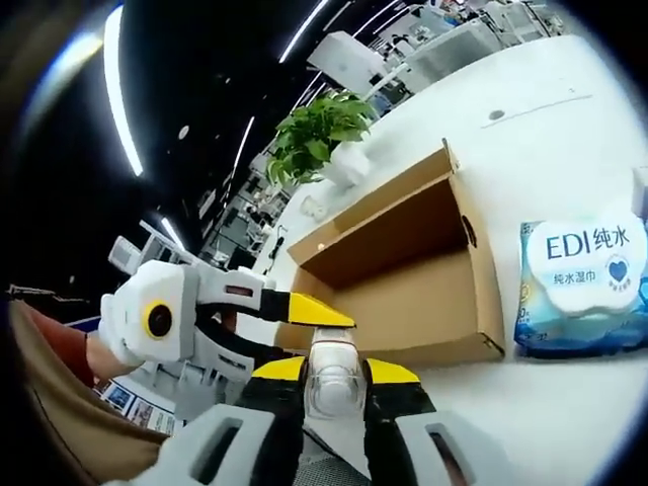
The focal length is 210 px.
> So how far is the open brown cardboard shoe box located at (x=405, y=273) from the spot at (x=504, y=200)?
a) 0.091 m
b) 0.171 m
b
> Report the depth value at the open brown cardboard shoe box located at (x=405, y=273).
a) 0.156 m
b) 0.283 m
b
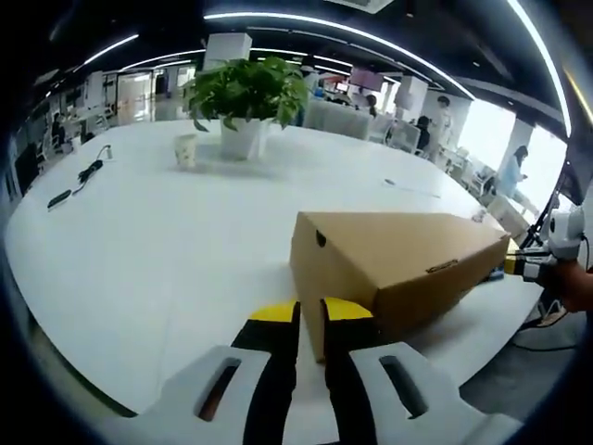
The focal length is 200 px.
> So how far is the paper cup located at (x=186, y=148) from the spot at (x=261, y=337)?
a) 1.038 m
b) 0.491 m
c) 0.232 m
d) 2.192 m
b
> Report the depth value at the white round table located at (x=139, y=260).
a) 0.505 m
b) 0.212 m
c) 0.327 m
b
